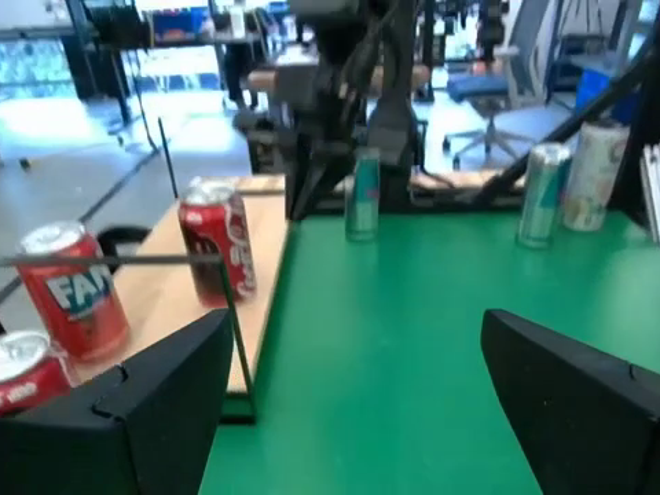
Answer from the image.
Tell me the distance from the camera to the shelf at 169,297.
I'd estimate 48.9 centimetres.
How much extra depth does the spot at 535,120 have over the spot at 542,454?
Around 353.6 centimetres, I think.
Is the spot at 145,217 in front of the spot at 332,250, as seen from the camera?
No
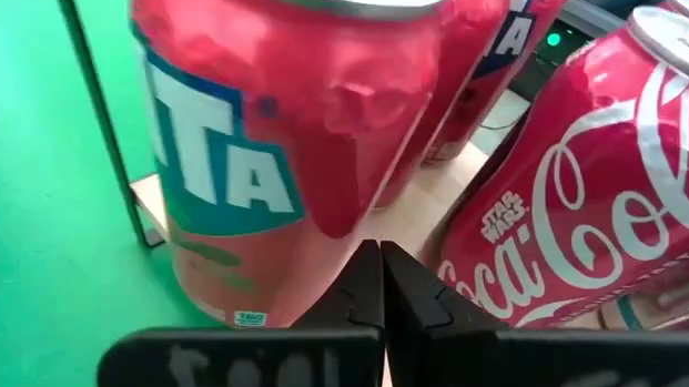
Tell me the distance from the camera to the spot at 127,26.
I'd estimate 32.1 centimetres.
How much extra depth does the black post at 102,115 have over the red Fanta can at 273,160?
Around 5.1 centimetres, I think.
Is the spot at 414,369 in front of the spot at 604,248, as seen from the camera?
Yes
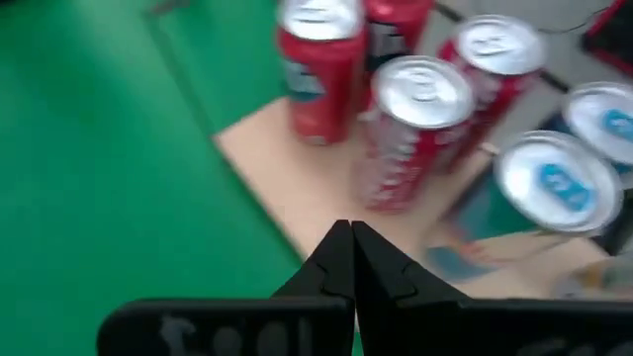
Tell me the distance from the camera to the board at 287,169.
I'd estimate 29.3 centimetres.
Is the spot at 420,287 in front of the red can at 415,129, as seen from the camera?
Yes
